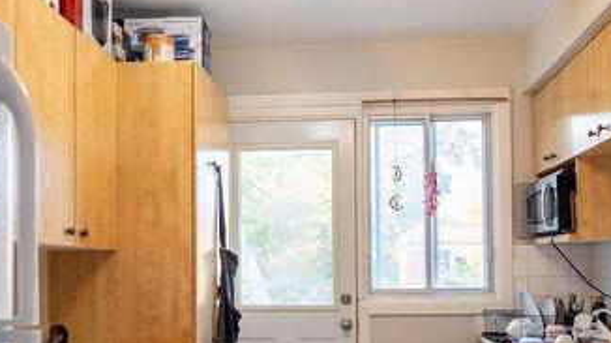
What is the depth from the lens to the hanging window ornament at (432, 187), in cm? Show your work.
Opposite edges: (432, 164), (432, 216)
Real size across the line of sight ≈ 29.1 cm
Size in the image = 216 − 164 = 52 px
Focal length ≈ 570 px
Distance from the camera = focal length × real size ÷ size in the image = 570 × 29.1 ÷ 52 = 319.0 cm
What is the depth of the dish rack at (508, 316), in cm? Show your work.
Opposite edges: (482, 319), (544, 322)
Real size across the line of sight ≈ 33.5 cm
Size in the image = √((544 − 482)² + (322 − 319)²) = 62 px
Distance from the camera = focal length × real size ÷ size in the image = 570 × 33.5 ÷ 62 = 308.0 cm
